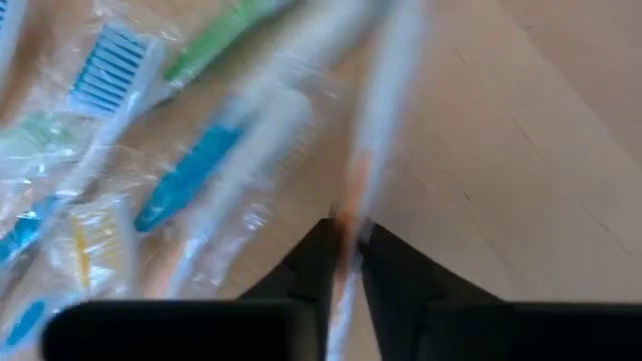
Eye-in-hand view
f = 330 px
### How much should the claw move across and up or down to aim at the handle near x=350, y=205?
0.1 cm left, then 1.5 cm up

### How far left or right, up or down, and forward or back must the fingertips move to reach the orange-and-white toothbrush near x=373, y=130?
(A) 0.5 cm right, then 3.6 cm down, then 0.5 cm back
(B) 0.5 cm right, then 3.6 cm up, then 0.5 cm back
B

